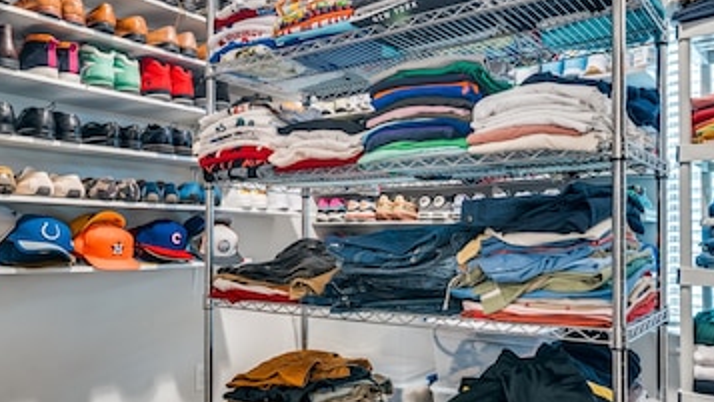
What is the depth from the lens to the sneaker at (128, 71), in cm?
248.0
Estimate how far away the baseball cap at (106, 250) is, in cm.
240.4
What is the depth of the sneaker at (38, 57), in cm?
223.0
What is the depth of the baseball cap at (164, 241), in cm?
259.8
